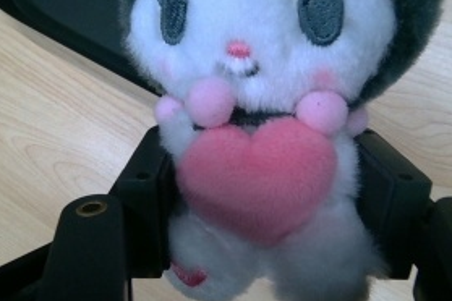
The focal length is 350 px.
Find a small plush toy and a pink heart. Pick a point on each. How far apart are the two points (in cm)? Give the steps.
Small plush toy: pixel (276, 28), depth ≈ 7.0 cm
Pink heart: pixel (255, 178), depth ≈ 7.4 cm
Offset across the image ≈ 3.1 cm
Depth offset = 7.4 − 7.0 = 0.4 cm
Distance = √(offset across the image² + depth offset²) = √(3.1² + 0.4²) = 3.1 cm
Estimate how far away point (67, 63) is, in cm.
27.5
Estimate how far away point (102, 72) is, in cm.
26.8
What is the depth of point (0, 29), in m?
0.29
